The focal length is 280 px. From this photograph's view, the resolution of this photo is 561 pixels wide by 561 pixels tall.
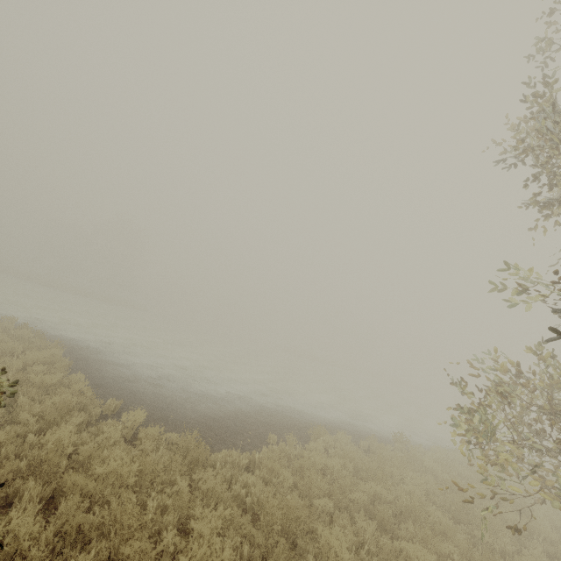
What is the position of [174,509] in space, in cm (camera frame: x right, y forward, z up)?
(-184, 488, -398)

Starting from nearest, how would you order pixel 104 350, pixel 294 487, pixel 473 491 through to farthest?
1. pixel 294 487
2. pixel 473 491
3. pixel 104 350

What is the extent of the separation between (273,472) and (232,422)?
161 inches

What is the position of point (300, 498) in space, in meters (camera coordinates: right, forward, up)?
(0.45, 6.41, -4.97)

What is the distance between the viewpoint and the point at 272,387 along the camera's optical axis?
1920 cm

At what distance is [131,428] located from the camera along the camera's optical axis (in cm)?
702

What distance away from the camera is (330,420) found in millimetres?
14828

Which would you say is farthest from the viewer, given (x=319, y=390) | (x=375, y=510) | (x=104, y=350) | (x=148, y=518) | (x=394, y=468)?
(x=319, y=390)

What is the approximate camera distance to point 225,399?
13.0 meters

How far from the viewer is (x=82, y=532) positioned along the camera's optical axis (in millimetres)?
3986

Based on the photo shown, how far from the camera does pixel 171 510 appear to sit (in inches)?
186

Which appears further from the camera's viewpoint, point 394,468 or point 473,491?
point 473,491

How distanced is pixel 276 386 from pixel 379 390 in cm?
2548

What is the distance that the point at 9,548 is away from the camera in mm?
3287

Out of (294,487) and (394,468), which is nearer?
(294,487)

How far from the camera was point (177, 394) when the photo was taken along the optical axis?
1172cm

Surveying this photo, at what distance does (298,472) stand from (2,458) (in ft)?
20.2

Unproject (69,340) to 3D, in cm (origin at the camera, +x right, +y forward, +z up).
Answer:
(-1136, 1512, -324)

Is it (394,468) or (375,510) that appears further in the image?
(394,468)

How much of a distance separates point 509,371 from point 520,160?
14.5 ft

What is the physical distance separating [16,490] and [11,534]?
127cm

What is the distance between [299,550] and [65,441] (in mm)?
4755
